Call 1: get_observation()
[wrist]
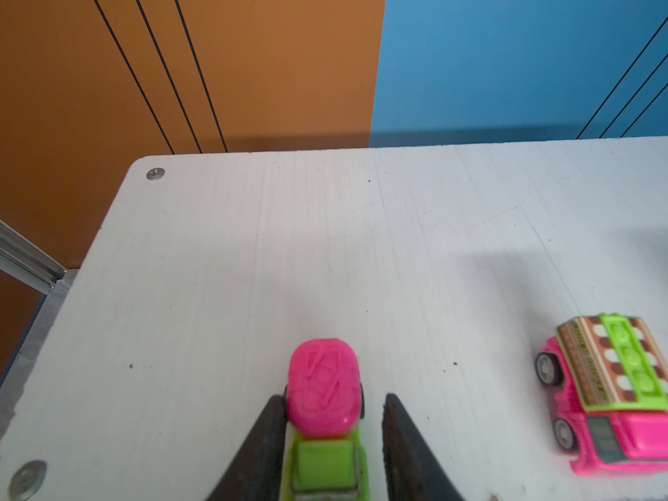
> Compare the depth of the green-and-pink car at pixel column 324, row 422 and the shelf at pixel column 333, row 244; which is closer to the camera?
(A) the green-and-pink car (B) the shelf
(A) the green-and-pink car
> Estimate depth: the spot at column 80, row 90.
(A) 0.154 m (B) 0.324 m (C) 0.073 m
(B) 0.324 m
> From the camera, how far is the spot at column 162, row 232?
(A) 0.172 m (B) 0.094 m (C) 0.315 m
(A) 0.172 m
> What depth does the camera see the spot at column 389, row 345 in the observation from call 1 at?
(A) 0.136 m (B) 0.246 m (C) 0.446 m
(A) 0.136 m
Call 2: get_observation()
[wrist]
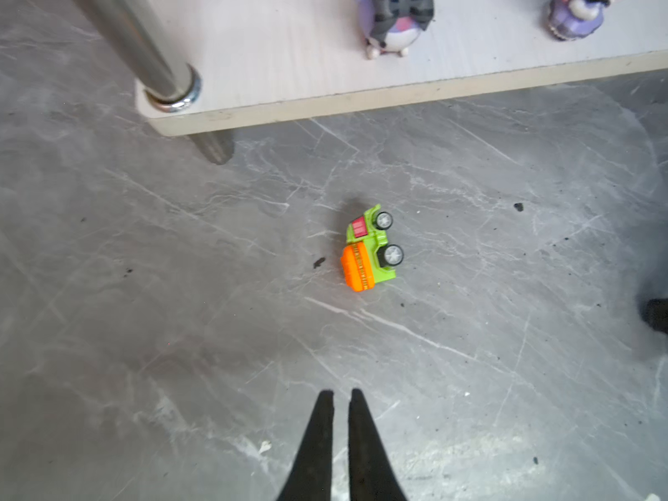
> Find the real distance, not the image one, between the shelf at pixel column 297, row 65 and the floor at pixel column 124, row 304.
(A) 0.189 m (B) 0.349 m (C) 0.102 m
(A) 0.189 m
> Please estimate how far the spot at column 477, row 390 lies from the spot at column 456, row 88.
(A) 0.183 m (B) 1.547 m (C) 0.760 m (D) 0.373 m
(A) 0.183 m
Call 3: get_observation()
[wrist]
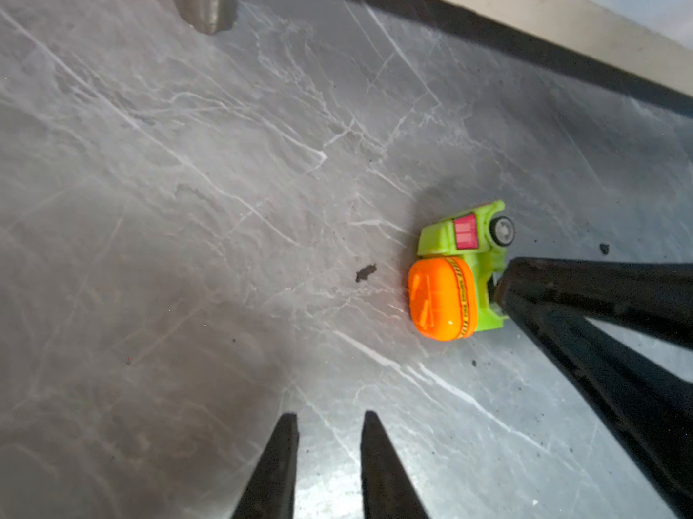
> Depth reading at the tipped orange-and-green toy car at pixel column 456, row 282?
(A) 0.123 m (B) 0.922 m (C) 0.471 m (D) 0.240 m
(A) 0.123 m
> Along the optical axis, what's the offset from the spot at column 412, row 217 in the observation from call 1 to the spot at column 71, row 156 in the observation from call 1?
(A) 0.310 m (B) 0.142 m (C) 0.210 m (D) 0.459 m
(C) 0.210 m
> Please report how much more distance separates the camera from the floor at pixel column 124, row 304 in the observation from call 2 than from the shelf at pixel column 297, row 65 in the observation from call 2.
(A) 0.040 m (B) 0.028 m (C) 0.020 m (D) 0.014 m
(A) 0.040 m
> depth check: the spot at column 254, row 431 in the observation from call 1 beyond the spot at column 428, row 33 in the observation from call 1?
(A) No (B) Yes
(A) No
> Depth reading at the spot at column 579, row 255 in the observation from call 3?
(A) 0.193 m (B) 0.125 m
(A) 0.193 m
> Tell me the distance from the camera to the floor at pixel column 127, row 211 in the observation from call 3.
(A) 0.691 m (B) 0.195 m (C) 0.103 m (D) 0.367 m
(C) 0.103 m
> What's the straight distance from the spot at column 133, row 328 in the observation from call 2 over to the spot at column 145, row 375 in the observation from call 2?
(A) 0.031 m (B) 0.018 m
(A) 0.031 m
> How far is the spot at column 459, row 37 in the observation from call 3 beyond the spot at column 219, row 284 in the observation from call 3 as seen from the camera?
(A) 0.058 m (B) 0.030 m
(A) 0.058 m
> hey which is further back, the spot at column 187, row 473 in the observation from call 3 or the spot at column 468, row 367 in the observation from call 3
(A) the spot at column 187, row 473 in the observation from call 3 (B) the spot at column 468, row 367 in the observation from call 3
(B) the spot at column 468, row 367 in the observation from call 3
